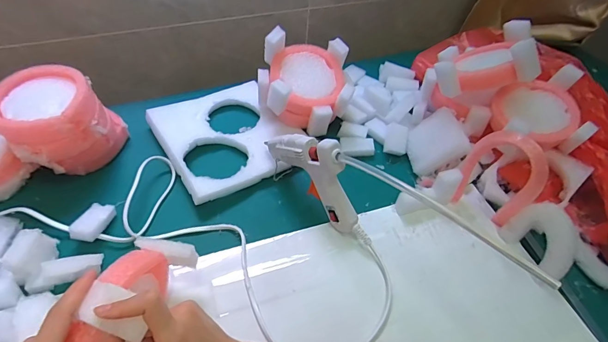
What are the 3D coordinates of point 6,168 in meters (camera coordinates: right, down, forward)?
(-0.347, -0.003, 0.433)

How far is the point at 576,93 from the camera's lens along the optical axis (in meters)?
0.49

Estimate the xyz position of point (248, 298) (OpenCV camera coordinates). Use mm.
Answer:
(-56, 128, 374)

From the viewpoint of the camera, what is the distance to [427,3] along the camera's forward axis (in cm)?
78.3

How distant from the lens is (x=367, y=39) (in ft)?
2.74

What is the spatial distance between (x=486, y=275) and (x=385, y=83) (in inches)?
13.40

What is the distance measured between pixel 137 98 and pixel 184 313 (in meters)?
0.54

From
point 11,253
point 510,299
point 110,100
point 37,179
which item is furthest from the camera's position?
point 110,100

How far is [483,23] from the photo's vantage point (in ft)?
2.98

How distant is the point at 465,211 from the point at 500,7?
634mm

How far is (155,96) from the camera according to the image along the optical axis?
721mm

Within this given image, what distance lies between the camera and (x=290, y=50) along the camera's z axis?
52.1 cm

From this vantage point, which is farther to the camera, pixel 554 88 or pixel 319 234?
pixel 554 88

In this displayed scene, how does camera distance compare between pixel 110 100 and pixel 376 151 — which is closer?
pixel 376 151

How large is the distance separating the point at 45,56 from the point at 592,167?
80.4cm

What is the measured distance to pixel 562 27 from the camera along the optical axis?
0.72 m

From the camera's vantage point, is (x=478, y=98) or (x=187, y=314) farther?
(x=478, y=98)

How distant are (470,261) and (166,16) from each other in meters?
0.59

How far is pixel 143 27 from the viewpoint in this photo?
2.047ft

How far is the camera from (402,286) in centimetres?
39.0

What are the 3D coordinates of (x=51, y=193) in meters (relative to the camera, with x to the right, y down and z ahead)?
(-0.307, 0.028, 0.450)

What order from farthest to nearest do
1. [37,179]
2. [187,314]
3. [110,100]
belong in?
[110,100], [37,179], [187,314]

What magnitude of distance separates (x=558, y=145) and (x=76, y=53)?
2.398 ft
